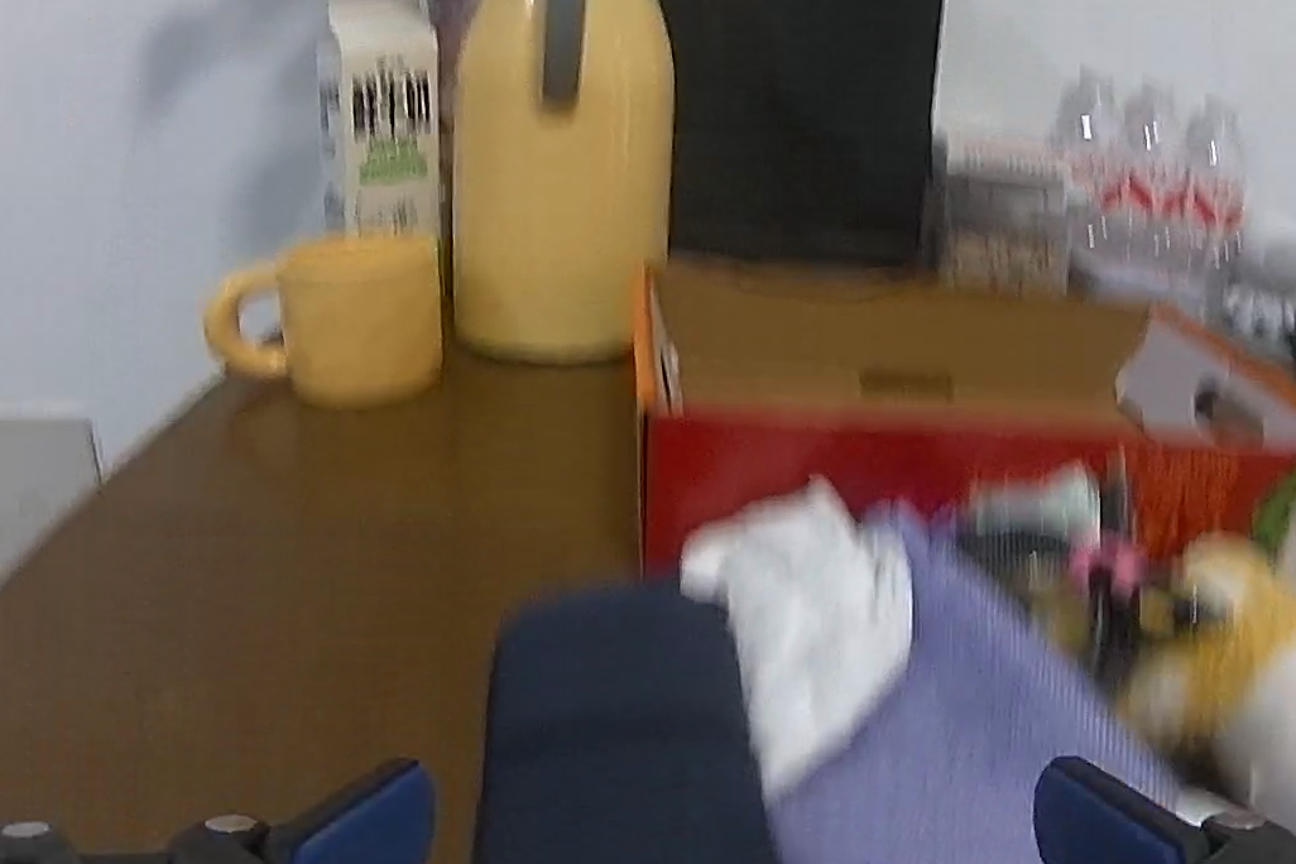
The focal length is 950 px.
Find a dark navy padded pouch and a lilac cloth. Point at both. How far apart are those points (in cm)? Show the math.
Dark navy padded pouch: pixel (617, 764), depth: about 21.9 cm
Lilac cloth: pixel (932, 764), depth: about 23.9 cm
Offset across the image: about 8.0 cm
Depth offset = 23.9 - 21.9 = 2.0 cm
Straight-line distance = sqrt(offset across the image^2 + depth offset^2) = sqrt(8.0^2 + 2.0^2) = 8.2 cm
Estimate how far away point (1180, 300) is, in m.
0.684
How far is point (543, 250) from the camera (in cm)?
53.1
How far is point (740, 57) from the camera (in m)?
0.618
